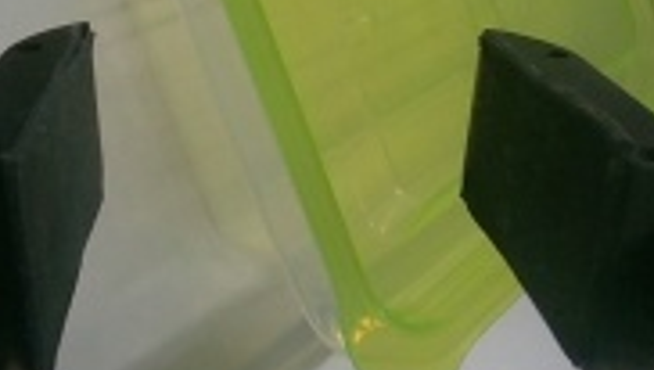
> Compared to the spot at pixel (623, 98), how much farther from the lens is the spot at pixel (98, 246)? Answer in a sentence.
From the viewpoint, the spot at pixel (98, 246) is farther than the spot at pixel (623, 98) by approximately 5.7 cm.
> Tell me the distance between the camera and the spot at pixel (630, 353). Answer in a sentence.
The camera depth at the spot at pixel (630, 353) is 9.3 cm.
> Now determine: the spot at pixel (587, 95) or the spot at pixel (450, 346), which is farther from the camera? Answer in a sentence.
Between the spot at pixel (587, 95) and the spot at pixel (450, 346), the more distant from the lens is the spot at pixel (450, 346).
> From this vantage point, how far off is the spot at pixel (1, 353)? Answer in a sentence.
The picture puts the spot at pixel (1, 353) at a depth of 7.7 cm.
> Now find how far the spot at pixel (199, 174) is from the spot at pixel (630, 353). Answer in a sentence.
The real-world distance between the spot at pixel (630, 353) and the spot at pixel (199, 174) is approximately 10.0 cm.
